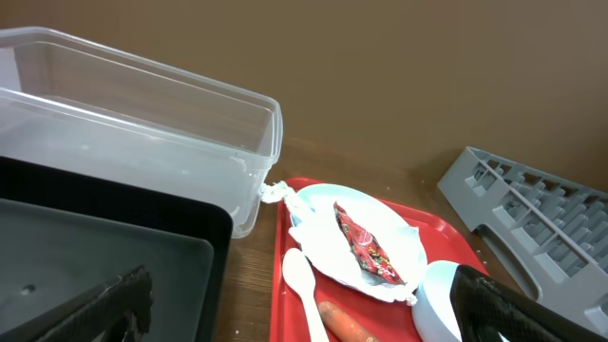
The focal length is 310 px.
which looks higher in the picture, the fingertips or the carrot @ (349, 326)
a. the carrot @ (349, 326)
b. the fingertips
b
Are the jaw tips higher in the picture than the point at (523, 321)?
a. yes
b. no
a
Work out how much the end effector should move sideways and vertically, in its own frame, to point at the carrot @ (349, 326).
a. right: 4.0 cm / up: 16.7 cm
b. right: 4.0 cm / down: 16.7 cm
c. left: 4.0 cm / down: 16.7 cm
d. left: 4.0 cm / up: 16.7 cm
b
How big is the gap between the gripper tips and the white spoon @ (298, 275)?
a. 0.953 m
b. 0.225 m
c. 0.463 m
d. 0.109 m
b
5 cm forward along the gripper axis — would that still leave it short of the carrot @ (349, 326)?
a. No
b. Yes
b
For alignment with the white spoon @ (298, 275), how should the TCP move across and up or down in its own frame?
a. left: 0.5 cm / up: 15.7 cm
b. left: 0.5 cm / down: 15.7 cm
b
